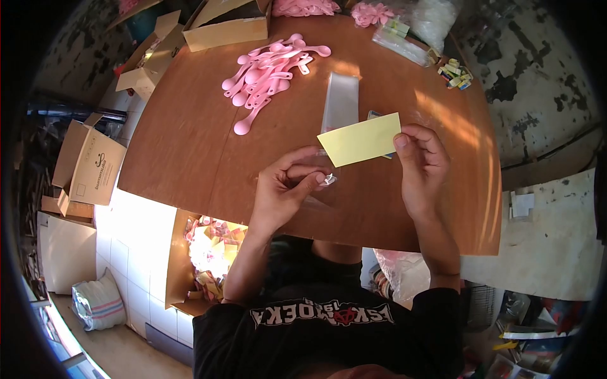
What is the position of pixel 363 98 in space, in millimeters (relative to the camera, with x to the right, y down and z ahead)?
(128, -237, 430)

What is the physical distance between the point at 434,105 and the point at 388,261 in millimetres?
534

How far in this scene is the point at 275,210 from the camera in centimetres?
25.2

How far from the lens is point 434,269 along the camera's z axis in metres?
0.326

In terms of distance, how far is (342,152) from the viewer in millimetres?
225

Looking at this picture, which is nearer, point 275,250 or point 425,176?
point 425,176

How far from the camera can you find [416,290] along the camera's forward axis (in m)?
0.450

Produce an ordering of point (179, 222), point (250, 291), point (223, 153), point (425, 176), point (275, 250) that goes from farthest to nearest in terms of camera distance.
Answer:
point (179, 222) → point (275, 250) → point (223, 153) → point (250, 291) → point (425, 176)

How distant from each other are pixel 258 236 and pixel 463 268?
1.025 metres

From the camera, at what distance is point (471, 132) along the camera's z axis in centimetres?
47.7

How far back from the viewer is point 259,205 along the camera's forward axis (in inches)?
10.08

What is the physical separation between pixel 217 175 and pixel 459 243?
2.029ft

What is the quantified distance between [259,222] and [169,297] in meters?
0.922

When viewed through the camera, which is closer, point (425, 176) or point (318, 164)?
point (425, 176)

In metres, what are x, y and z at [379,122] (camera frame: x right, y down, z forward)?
(0.068, -0.073, 0.182)

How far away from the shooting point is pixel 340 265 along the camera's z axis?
54.6 cm

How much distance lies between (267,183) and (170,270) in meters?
0.865

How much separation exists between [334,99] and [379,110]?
11.4cm

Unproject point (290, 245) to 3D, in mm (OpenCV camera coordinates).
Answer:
(-63, 153, 575)

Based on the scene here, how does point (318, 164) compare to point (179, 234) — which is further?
point (179, 234)

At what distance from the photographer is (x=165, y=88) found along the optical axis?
1.293 ft

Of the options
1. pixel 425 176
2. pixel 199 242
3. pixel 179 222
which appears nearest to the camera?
pixel 425 176

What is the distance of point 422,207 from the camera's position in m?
0.225
